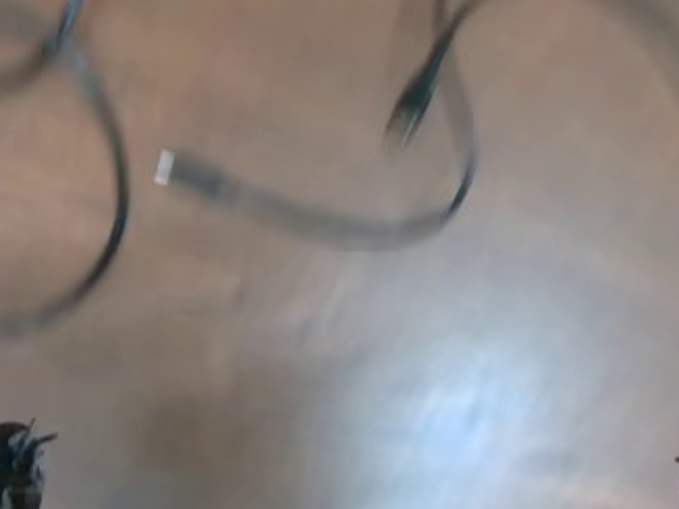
- 3D dist the surface at <347, 435> to the surface at <657, 138> (m): 0.238
- sensor-to-surface at <657, 138> distance (m): 0.372
- measured depth of the surface at <248, 11> (m): 0.365
- range to the surface at <347, 435> (m): 0.325
- camera range to the surface at <273, 15> (m): 0.366
- distance from camera to the surface at <146, 507> (m): 0.311
- distance camera to the surface at <462, 352> (m): 0.337
